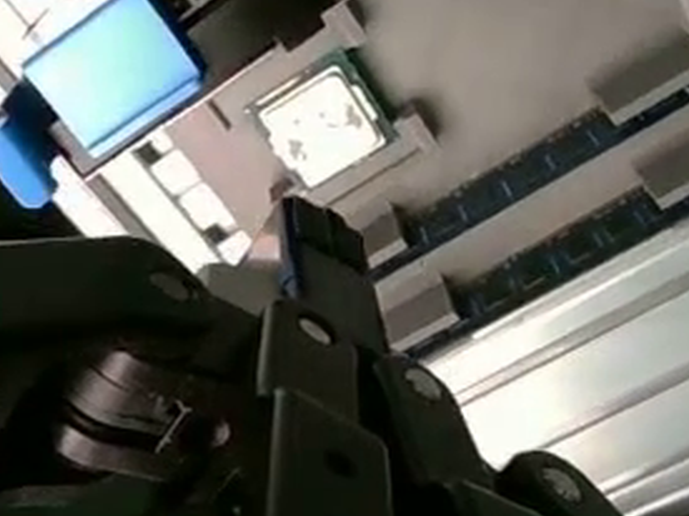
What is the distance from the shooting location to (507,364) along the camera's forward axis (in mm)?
410

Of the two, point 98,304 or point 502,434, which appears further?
point 502,434

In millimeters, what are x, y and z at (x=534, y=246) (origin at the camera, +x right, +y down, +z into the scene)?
(68, -3, 374)

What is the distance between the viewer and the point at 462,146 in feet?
1.160

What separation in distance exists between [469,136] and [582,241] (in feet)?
0.178

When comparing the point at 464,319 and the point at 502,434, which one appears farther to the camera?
the point at 502,434

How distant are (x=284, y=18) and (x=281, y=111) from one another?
154mm

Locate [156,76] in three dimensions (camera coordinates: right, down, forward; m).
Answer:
(-0.033, -0.032, 0.174)

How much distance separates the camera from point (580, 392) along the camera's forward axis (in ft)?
1.373

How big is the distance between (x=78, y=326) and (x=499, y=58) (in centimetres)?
26.0

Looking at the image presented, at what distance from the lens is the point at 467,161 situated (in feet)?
1.169

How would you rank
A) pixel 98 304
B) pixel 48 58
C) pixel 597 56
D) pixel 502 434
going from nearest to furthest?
pixel 98 304
pixel 48 58
pixel 597 56
pixel 502 434

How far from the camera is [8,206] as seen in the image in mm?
1251

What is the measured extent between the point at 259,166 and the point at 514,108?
3.46 inches

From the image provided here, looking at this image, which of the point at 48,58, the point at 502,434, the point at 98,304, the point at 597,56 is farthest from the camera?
the point at 502,434

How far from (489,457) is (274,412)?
0.348m

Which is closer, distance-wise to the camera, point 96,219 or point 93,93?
point 93,93

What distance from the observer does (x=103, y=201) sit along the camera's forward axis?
1.184ft

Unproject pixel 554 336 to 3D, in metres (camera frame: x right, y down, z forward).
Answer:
(0.081, 0.032, 0.405)

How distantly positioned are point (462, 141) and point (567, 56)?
1.68 inches

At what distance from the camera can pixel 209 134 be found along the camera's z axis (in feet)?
1.114

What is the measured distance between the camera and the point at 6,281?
0.100 metres

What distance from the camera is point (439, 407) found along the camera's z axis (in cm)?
12.8
